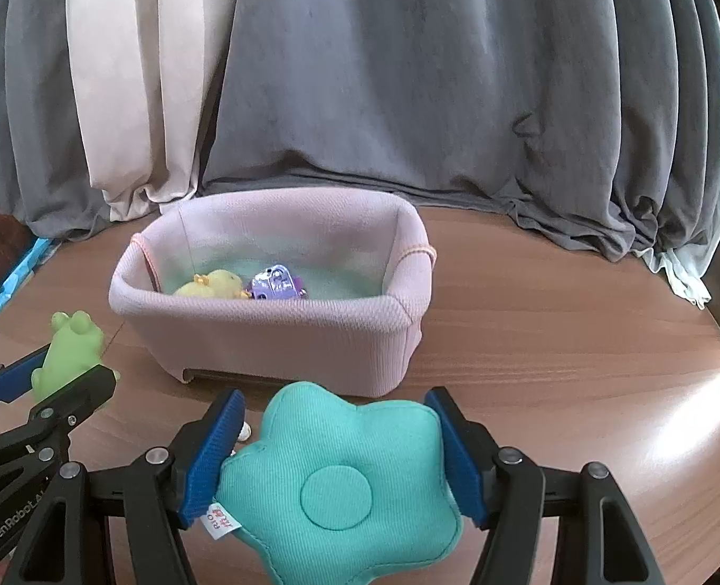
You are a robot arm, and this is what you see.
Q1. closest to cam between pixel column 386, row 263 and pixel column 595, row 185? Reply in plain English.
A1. In the depth comparison of pixel column 386, row 263 and pixel column 595, row 185, the closer one is pixel column 386, row 263.

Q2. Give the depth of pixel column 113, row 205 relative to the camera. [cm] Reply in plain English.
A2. The z-distance from the camera to pixel column 113, row 205 is 46.9 centimeters.

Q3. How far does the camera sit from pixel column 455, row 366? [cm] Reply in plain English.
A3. The depth of pixel column 455, row 366 is 27.4 centimeters.

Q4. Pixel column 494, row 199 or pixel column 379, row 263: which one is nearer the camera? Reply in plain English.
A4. Of pixel column 379, row 263 and pixel column 494, row 199, the one nearer the lens is pixel column 379, row 263.

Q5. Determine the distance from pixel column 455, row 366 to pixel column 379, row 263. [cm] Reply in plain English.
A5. The straight-line distance between pixel column 455, row 366 and pixel column 379, row 263 is 11.2 centimeters.

